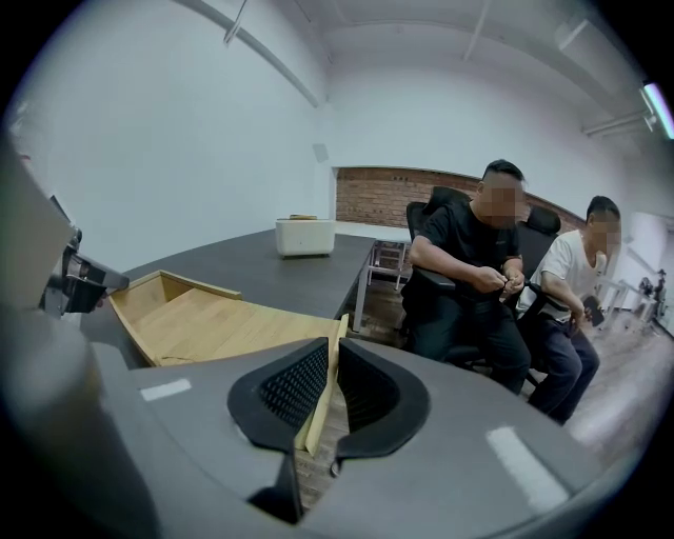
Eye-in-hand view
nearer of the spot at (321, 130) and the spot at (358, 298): the spot at (358, 298)
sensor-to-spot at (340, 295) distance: 34 cm
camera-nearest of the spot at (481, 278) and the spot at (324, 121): the spot at (481, 278)
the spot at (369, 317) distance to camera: 136 cm
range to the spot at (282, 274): 42 cm
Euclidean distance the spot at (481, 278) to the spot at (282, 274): 66 cm
